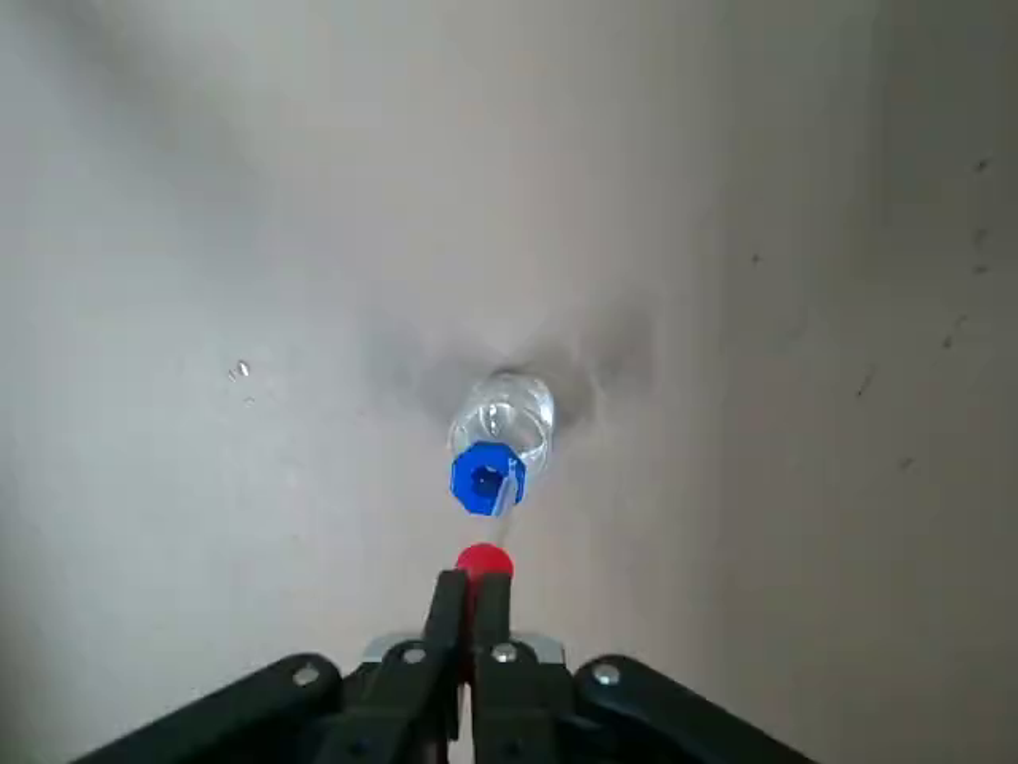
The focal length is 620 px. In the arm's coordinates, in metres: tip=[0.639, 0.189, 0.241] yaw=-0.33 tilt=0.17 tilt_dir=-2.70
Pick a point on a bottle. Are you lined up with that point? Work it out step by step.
Bottle: pixel (500, 433)
Spot straight below the gripper: (540, 400)
Gap right in the picture: about -0.016 m
Gap up in the picture: about -0.005 m
Picture right, in the arm's axes = (cos(yaw), sin(yaw)) = (cos(-0.33), sin(-0.33)) = (0.946, -0.324)
Picture up, in the arm's axes = (-sin(yaw), cos(yaw)) = (0.324, 0.946)
Move = gap right * picture right + gap up * picture up = -0.016 * (0.946, -0.324) + (-0.005) * (0.324, 0.946) = (-0.017, 0.000) m
Target = tip + move = (0.639, 0.189) + (-0.017, 0.000) = (0.622, 0.189) m
Distance to move = sqrt((-0.017)^2 + 0.000^2) = 0.017 m
Lined up (within 0.02 m)? 0.017 < 0.02, so yes
